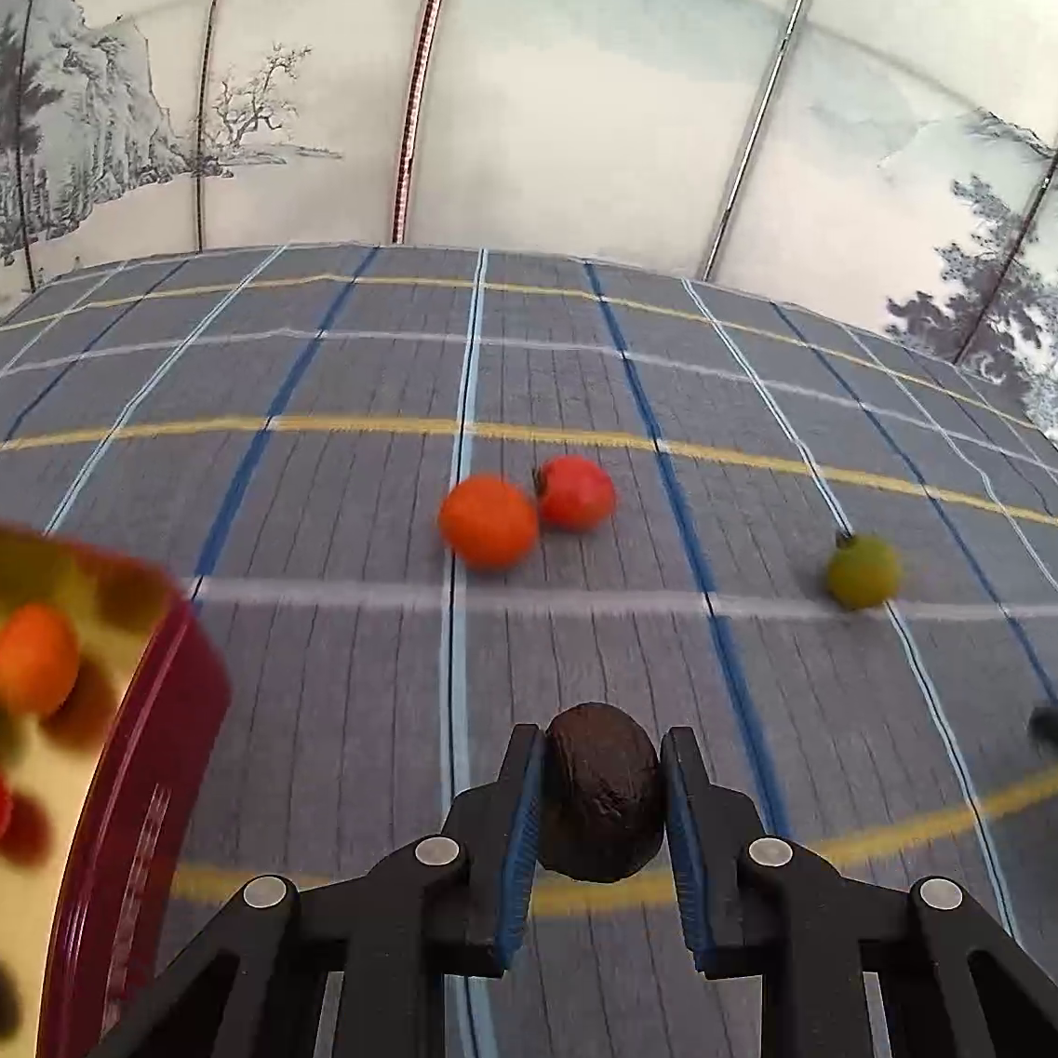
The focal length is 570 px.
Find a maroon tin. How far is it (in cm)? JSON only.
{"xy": [133, 801], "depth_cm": 9.9}
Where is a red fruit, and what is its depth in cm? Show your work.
Location: (577, 494)
Endpoints: (536, 493), (617, 493)
Size in the image = 617 - 536 = 81 px
True size ~ 3.4 cm
Distance = focal length * true size / size in the image = 570 * 3.4 / 81 = 23.9 cm
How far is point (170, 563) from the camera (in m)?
0.182
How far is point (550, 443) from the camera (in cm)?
28.1
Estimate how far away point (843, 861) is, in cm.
16.9
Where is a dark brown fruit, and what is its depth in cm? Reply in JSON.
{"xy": [603, 815], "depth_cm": 10.6}
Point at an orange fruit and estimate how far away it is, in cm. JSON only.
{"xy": [488, 522], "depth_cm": 19.9}
